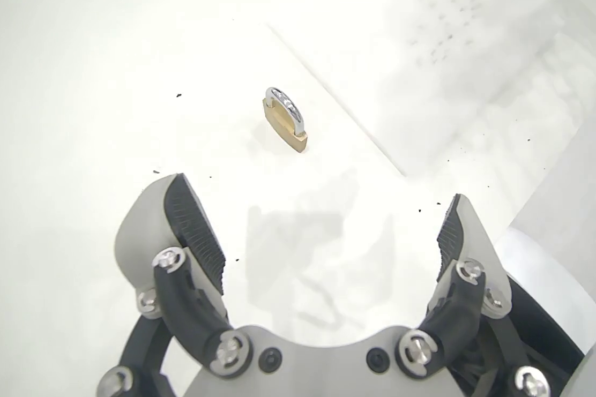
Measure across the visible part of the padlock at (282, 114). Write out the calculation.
True size ≈ 5.1 cm
Edges: (266, 92), (305, 145)
Size in the image = √((305 − 266)² + (145 − 92)²) = 66 px
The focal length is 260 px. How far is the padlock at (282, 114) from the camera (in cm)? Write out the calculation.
Distance from the camera = focal length × true size ÷ size in the image = 260 × 5.1 ÷ 66 = 20.1 cm
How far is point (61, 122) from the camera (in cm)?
20.1
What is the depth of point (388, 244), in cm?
23.1
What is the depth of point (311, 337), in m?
0.212
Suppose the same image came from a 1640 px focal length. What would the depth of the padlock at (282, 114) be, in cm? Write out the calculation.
Distance from the camera = focal length × true size ÷ size in the image = 1640 × 5.1 ÷ 66 = 126.7 cm
